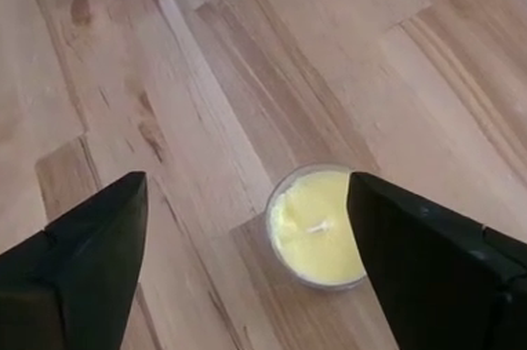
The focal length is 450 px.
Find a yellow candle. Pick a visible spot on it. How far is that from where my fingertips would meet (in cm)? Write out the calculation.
Where the fingertips would meet: at (258, 189), depth: about 10.9 cm
Yellow candle: at (308, 221), depth: about 19.1 cm
Forward = object depth - fingertip depth = 19.1 - 10.9 = 8.2 cm
Right of the fingertips: about 2.9 cm
Down from the fingertips: about 2.8 cm
Total distance = sqrt(forward^2 + right^2 + down^2) = sqrt(8.2^2 + 2.9^2 + 2.8^2) = 9.1 cm
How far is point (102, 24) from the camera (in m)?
0.326
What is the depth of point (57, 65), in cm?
32.4
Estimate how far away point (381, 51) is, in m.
0.249
